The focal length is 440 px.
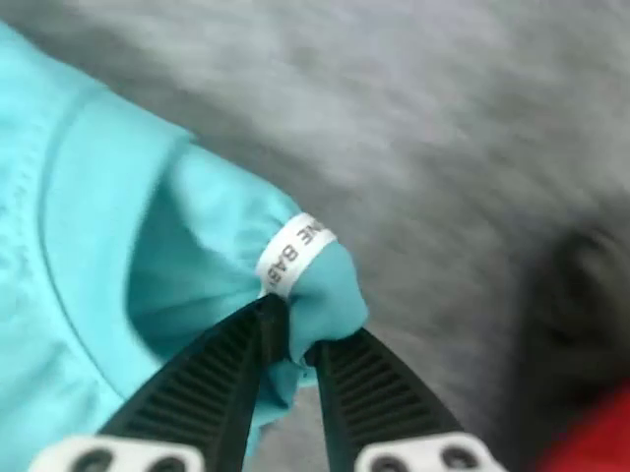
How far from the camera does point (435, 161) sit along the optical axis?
0.118 metres

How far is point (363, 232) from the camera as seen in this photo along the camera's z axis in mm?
122

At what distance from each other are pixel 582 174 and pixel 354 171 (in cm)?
6.3

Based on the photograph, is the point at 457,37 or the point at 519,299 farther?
the point at 519,299

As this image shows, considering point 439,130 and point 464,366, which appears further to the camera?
point 464,366

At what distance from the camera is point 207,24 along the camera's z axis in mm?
104

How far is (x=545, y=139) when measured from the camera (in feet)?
0.391

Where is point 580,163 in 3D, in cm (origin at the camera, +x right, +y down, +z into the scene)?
(7.0, -2.0, 12.2)

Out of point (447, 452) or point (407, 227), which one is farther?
point (407, 227)

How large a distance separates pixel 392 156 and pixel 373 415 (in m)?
0.064

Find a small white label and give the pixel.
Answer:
(292,254)

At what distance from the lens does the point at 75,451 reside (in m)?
0.069

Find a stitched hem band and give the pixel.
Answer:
(59,197)

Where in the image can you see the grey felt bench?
(443,138)

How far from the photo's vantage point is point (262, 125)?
0.111m

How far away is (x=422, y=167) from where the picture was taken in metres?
0.118

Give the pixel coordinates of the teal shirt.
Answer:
(118, 246)

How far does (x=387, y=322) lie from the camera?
0.130 m

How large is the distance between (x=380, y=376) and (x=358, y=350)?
1.0cm

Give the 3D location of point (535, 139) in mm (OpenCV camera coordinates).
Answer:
(56, -26, 119)

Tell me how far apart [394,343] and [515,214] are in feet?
0.166
